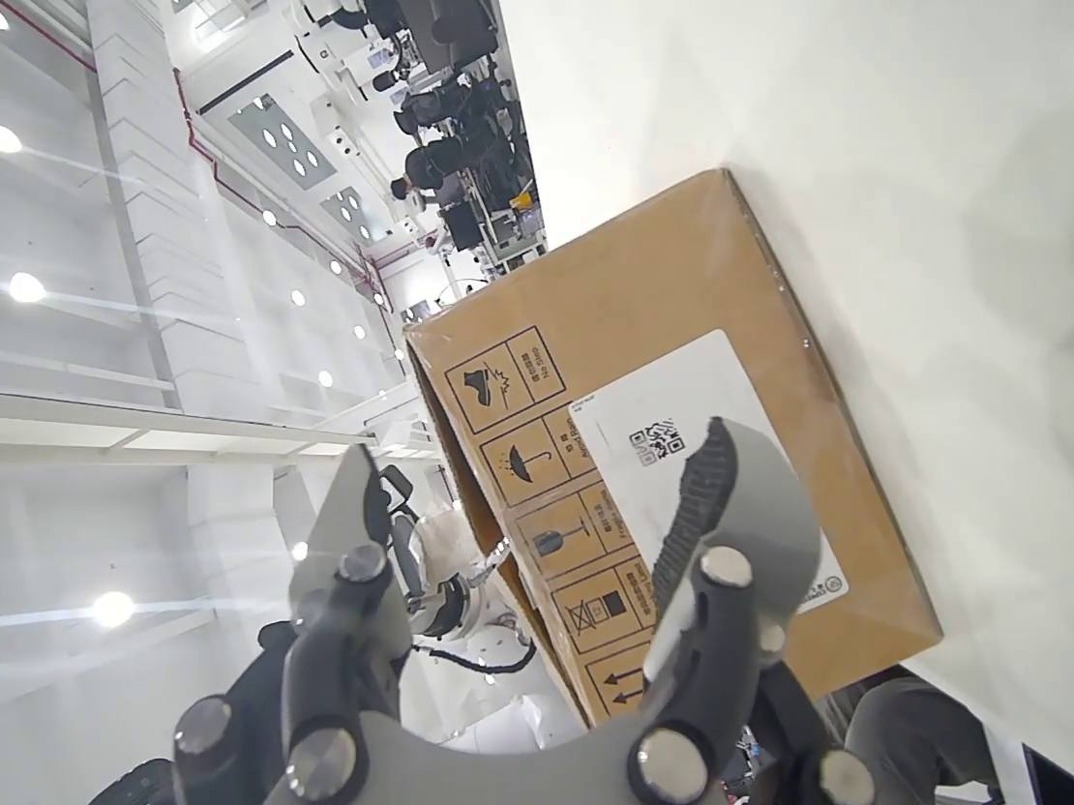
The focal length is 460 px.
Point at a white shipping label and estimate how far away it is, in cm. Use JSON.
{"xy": [639, 427], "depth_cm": 20.0}
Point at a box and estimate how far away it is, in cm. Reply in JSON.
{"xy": [536, 377], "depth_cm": 20.7}
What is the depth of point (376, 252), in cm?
693.0
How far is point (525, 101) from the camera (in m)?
0.497
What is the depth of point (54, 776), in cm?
257.0
